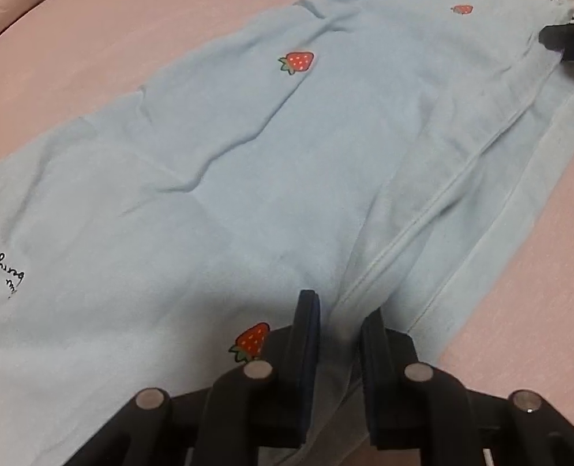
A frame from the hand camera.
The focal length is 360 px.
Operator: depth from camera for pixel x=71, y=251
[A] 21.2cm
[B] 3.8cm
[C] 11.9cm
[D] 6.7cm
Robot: [C]
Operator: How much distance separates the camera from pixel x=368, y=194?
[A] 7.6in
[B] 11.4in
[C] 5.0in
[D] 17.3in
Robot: [C]
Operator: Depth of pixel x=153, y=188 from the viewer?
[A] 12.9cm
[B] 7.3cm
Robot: [A]
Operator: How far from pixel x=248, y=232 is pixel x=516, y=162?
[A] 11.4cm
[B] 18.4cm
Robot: [A]
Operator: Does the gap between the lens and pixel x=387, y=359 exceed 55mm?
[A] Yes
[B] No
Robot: [A]
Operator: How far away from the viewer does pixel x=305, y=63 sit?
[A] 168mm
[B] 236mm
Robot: [A]
